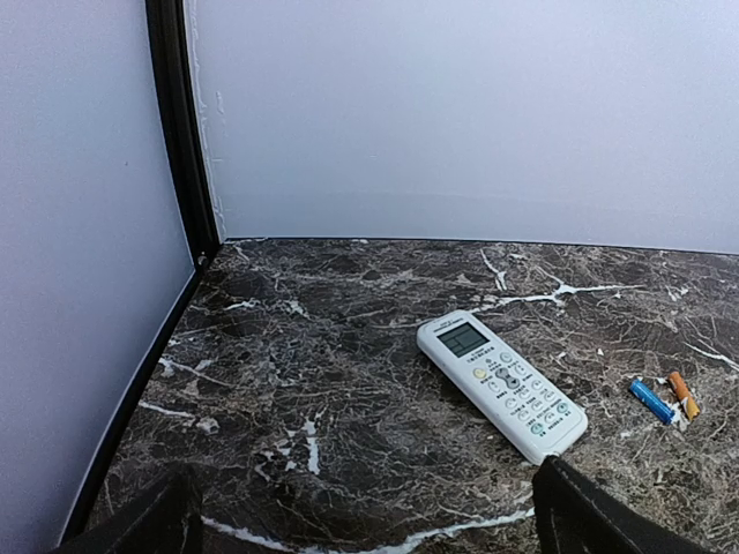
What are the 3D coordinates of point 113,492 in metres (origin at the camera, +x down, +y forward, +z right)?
(0.131, 0.187, -0.151)

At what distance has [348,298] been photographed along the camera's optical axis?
0.344m

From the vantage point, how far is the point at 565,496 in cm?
7.5

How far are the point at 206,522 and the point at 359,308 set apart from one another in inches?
8.13

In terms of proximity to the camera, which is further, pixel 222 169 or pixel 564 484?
pixel 222 169

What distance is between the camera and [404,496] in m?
0.197

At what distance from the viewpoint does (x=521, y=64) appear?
34.4 cm

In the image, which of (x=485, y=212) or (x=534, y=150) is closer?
(x=534, y=150)

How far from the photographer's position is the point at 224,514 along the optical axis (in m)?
0.185

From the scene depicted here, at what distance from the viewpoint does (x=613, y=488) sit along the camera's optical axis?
18.3 centimetres

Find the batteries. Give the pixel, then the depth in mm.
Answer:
[652, 399], 225 mm

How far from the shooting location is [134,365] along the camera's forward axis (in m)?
0.315

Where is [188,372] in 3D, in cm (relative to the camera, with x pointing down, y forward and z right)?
(7.0, 27.3, -12.8)

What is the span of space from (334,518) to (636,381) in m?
0.234

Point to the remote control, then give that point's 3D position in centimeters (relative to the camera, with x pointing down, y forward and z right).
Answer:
(502,387), at (6.8, 23.2, 9.0)

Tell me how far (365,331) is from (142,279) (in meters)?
0.221

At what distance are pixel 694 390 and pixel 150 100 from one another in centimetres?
57.2

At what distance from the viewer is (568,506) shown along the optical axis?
0.239ft

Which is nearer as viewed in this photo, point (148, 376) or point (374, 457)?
point (374, 457)
